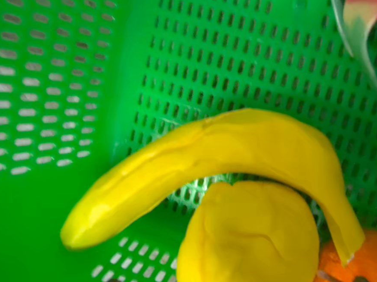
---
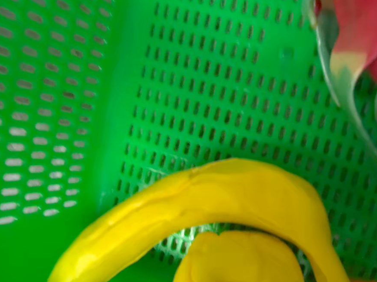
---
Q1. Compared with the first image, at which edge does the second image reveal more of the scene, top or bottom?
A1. top

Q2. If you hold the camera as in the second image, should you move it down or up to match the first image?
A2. down

